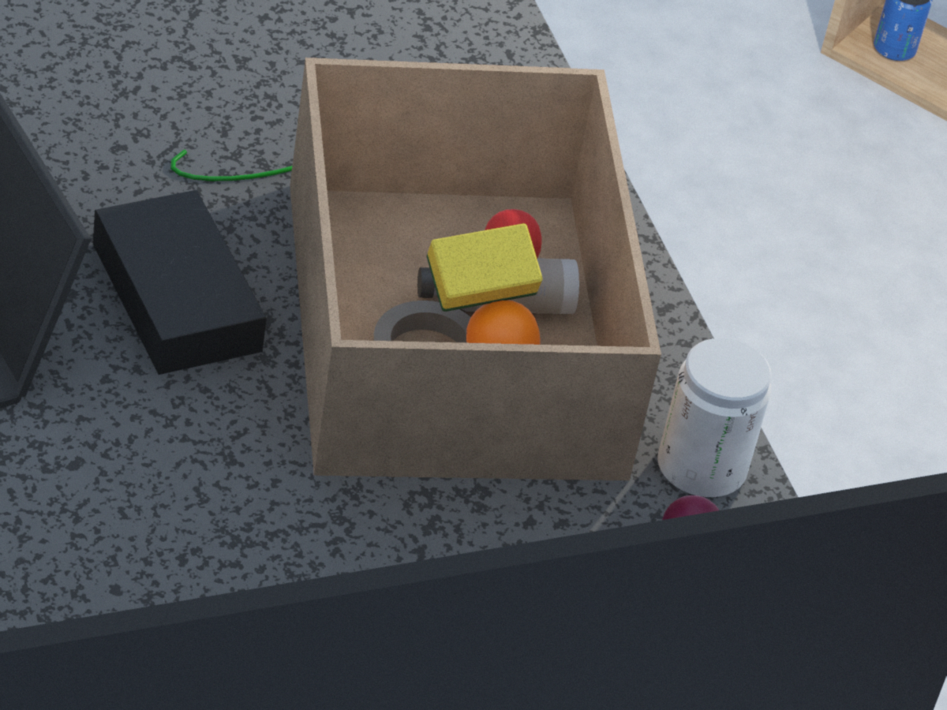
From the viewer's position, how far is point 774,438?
13.218 feet

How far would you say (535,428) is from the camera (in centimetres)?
276.1

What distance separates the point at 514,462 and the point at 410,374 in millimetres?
160

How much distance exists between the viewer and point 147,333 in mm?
2846

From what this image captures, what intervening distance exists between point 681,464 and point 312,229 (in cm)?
41.3

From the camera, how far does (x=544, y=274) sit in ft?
9.62

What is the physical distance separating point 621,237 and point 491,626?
60.7 centimetres

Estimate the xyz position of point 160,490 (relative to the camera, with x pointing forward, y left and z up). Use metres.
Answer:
(2.739, 0.287, -0.124)

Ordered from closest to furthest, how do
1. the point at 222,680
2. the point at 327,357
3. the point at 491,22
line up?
the point at 222,680
the point at 327,357
the point at 491,22

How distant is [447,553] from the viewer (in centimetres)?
273.1

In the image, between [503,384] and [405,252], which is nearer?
[503,384]

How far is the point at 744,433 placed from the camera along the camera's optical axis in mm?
2762

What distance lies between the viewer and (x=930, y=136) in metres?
4.53

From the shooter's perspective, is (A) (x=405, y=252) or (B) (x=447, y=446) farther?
(A) (x=405, y=252)

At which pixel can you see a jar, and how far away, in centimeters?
(715, 417), 274.1 centimeters

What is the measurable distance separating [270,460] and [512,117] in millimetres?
465

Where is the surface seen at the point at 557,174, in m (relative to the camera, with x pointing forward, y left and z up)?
(3.068, -0.086, 0.185)

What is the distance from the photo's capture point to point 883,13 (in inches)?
180.51
